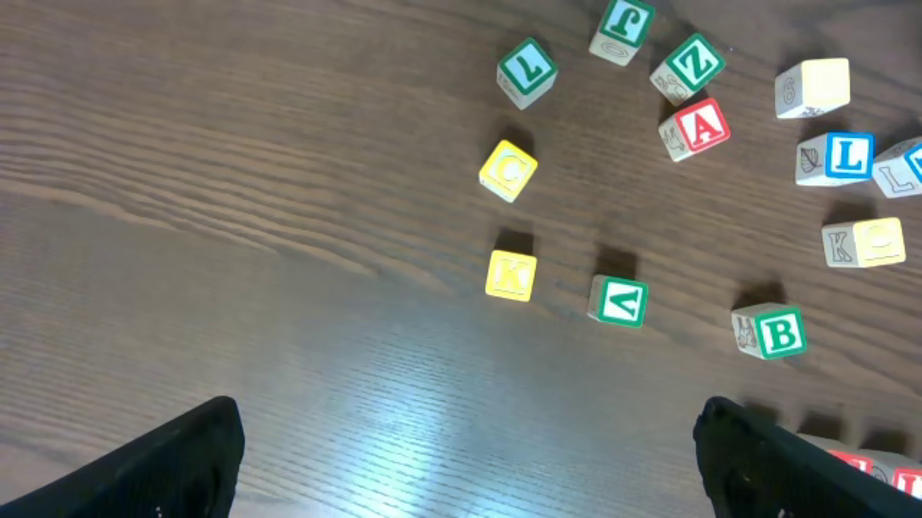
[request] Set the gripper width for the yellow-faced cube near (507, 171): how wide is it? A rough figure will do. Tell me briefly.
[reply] roughly 29 mm
